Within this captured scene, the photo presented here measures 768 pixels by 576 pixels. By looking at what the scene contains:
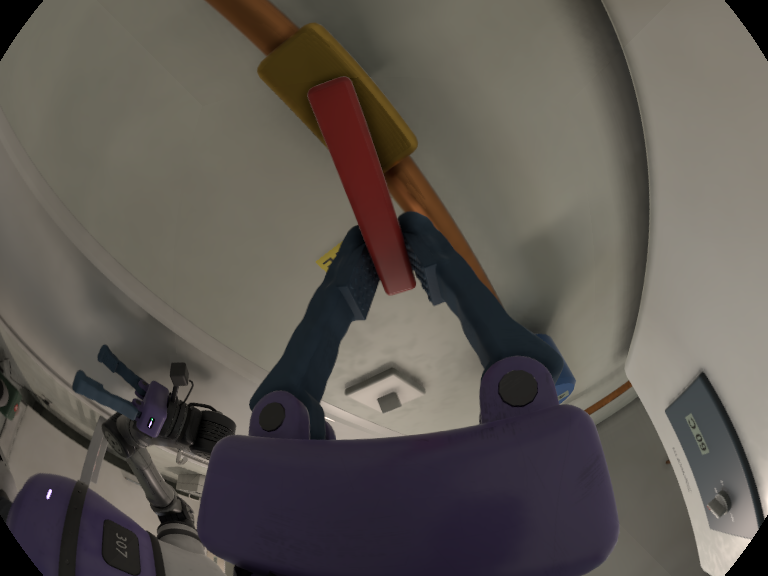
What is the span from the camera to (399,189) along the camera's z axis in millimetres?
130

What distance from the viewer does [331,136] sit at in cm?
8.1

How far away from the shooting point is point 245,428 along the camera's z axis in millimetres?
476

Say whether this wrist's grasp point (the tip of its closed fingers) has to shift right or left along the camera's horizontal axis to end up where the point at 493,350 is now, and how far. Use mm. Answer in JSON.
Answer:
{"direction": "right", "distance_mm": 25}

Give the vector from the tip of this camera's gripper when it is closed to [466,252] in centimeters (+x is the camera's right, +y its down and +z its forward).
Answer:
(4.8, 0.1, 2.7)

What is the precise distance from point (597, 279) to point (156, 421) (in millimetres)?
598

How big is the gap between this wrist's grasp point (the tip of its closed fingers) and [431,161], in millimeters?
87

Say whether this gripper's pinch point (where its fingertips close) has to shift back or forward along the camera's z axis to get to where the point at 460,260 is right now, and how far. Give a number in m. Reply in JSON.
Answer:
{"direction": "back", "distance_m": 0.041}

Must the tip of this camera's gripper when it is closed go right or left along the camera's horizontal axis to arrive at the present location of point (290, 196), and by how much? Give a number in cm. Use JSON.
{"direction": "left", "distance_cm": 7.3}

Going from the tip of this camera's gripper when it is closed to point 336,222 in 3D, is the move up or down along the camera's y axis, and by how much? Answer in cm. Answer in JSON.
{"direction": "up", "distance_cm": 2.8}

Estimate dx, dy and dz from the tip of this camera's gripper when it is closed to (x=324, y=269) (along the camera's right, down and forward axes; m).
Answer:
(-0.054, 0.007, 0.093)

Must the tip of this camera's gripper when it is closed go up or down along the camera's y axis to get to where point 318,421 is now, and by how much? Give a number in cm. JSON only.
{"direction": "down", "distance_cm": 6.4}

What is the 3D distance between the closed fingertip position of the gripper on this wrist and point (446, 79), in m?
0.124

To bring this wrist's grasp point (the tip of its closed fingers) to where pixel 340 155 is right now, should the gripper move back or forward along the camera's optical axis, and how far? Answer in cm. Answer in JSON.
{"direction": "back", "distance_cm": 4.8}

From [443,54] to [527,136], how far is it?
9.0cm

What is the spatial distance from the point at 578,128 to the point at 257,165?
26.1cm

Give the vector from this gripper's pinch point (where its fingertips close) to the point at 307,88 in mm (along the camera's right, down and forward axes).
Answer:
(-35, -59, -47)

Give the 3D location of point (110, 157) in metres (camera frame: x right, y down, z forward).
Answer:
(-0.239, -0.114, 0.126)

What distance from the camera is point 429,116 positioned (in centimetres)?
15.6

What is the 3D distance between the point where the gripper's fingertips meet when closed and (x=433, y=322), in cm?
16.9
